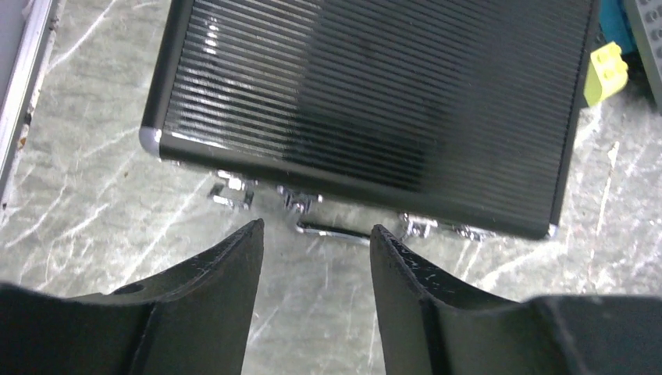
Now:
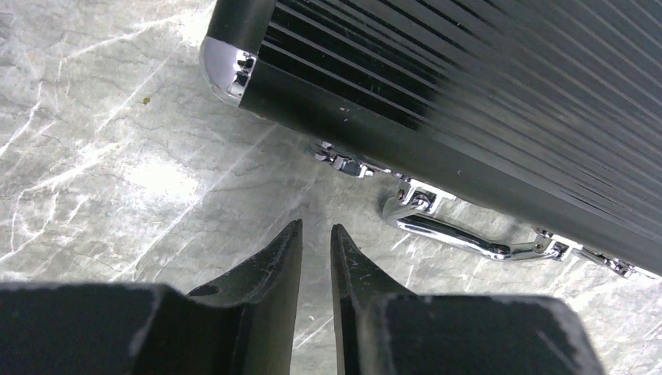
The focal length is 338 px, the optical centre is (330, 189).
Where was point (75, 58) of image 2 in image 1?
[85, 158]
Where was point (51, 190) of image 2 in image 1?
[71, 237]
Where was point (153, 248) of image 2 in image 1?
[135, 270]
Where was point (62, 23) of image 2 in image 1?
[78, 140]
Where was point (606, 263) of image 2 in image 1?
[459, 233]
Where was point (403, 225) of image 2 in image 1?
[302, 229]
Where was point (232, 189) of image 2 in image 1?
[184, 222]
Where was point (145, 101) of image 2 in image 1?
[125, 175]
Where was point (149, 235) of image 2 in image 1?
[132, 261]
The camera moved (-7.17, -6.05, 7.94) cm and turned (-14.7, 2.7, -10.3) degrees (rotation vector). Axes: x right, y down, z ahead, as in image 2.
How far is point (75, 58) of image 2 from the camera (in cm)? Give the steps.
In image 1: (85, 158)
Lens distortion: small
Without the rotation = (85, 158) rotated by (14.7, -2.7, 10.3) degrees = (58, 12)
Shift in y = 12 - 58 = -46 px
Pixels from centre = 12 - 189 = -177 px
Depth = (focal length * move down - pixels from centre * move ahead) / shift = (338 * (-6.05) - (-177) * 7.94) / (-46) = (-2044.9 - (-1405.38)) / (-46) = -639.52 / (-46) = 13.9 cm
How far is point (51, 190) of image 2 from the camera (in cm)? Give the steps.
In image 1: (71, 237)
Lens distortion: small
Without the rotation = (71, 237) rotated by (14.7, -2.7, 10.3) degrees = (44, 99)
Shift in y = 99 - 190 = -91 px
Pixels from centre = 99 - 189 = -90 px
Depth = (focal length * move down - pixels from centre * move ahead) / shift = (338 * (-6.05) - (-90) * 7.94) / (-91) = (-2044.9 - (-714.6)) / (-91) = -1330.3 / (-91) = 14.6 cm
